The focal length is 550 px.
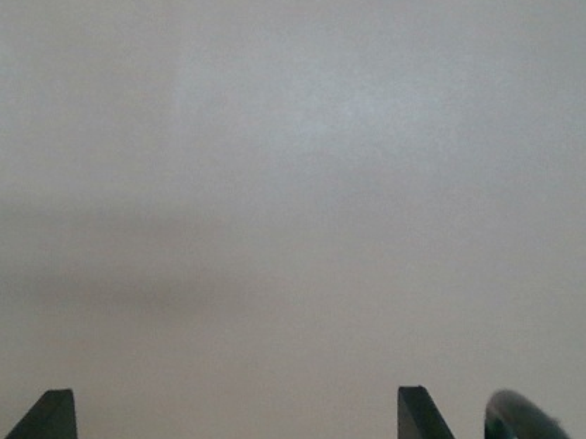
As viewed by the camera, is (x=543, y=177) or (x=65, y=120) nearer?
(x=65, y=120)

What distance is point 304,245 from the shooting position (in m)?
0.652

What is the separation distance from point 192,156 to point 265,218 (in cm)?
11.2

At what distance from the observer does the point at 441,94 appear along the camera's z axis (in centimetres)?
64.0

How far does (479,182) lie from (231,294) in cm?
32.5

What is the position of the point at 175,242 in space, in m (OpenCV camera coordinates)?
(-0.138, 0.027, 0.636)

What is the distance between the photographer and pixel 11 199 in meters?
0.612

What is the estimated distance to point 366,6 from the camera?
2.032 feet

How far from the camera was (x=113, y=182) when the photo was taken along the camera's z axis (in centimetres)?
62.0

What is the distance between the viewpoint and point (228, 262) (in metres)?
0.646

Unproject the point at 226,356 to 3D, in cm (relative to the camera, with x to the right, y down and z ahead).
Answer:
(-8.1, 16.5, 66.1)

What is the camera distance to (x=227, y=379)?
2.180 feet

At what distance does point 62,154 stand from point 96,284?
0.157m

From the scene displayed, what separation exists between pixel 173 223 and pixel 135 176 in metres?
0.069

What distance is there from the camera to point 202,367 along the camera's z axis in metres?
0.660

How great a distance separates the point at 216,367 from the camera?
2.170 ft

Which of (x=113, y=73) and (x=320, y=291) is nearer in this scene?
(x=113, y=73)

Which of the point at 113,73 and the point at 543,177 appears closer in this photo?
the point at 113,73

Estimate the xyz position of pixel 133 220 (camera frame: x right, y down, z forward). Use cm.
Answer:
(-18.6, 0.1, 62.8)

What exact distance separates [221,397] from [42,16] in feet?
1.612

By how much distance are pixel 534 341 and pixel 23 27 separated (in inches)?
28.06
